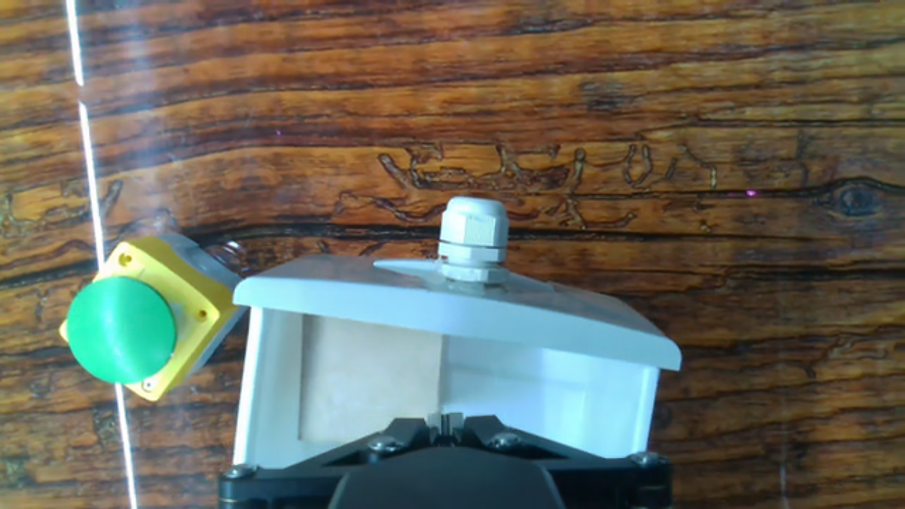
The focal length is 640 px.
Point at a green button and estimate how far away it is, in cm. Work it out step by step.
Pixel: (120, 324)
Endpoints: (67, 330), (174, 330)
Apparent size = 174 - 67 = 107 px
True size ≈ 5.6 cm
Distance from the camera = focal length × true size / apparent size = 640 × 5.6 / 107 = 33.5 cm
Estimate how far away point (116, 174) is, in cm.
42.7
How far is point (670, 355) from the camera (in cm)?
23.5
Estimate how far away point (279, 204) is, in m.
0.42
